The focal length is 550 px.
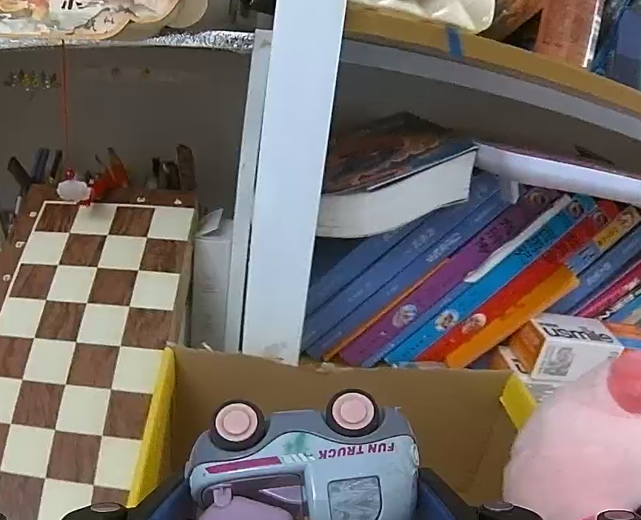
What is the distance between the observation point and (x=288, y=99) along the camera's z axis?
12.38 inches

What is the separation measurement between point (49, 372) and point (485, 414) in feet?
0.983

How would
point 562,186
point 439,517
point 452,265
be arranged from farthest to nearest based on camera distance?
1. point 452,265
2. point 562,186
3. point 439,517

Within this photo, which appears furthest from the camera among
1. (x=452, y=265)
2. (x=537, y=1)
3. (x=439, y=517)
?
(x=452, y=265)

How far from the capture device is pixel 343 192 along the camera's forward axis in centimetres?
38.7

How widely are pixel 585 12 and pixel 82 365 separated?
41.9 centimetres

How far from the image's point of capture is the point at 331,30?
0.991 feet

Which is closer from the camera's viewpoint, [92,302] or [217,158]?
[92,302]

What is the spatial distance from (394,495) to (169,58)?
57.1 centimetres

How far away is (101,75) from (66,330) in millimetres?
363

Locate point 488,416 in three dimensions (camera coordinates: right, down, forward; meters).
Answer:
(0.121, 0.109, 0.372)

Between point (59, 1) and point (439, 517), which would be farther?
point (59, 1)

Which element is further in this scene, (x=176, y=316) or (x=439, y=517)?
(x=176, y=316)

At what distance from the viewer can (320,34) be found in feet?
0.991

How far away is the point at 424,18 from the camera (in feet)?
1.062

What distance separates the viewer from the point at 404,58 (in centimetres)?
43.6

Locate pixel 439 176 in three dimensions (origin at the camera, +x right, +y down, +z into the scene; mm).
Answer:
(84, -61, 388)

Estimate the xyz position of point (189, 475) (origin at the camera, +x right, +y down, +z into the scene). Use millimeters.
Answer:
(-31, 50, 121)

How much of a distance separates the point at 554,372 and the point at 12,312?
42.8 cm

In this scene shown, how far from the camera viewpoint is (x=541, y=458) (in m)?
0.172

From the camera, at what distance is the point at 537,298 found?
461 mm

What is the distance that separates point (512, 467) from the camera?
0.186m
